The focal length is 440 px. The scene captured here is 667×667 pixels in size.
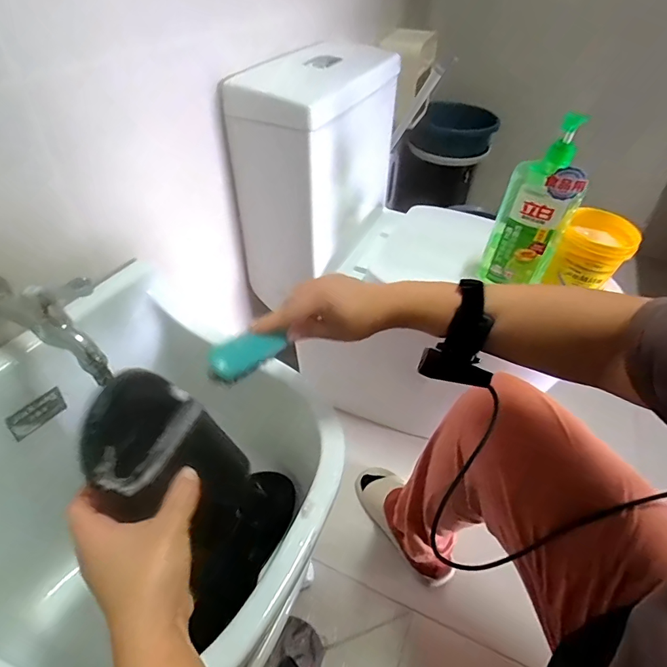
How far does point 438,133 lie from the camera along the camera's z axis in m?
1.51

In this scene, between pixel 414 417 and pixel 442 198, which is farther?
pixel 442 198

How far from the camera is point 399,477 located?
0.97 m

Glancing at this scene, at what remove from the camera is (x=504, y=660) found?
0.74 meters

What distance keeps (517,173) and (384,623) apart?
31.48 inches

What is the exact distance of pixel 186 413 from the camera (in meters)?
0.37

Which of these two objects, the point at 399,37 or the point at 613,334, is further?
the point at 399,37

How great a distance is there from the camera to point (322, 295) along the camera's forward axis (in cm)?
43.7

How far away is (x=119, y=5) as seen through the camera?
2.574 feet

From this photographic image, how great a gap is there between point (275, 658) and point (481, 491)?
19.88 inches

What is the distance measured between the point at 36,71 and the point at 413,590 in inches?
47.60

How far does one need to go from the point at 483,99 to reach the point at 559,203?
5.503 feet

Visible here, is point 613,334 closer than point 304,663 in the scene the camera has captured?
Yes

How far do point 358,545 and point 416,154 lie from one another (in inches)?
52.66

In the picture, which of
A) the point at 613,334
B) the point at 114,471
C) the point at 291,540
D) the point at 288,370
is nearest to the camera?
the point at 114,471

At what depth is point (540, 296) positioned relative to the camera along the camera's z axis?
1.306 feet

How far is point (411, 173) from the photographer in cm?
171.1

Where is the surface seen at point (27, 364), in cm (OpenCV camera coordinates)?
(-34.0, 3.5, 48.7)

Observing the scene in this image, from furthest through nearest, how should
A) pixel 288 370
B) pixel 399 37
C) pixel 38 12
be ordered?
1. pixel 399 37
2. pixel 38 12
3. pixel 288 370

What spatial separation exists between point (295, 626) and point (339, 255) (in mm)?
744

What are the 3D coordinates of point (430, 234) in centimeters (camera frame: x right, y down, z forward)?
(21.3, -21.5, 95.7)

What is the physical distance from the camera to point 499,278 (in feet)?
2.53

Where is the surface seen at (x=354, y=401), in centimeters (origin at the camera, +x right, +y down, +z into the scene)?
(5.2, 17.2, 110.0)
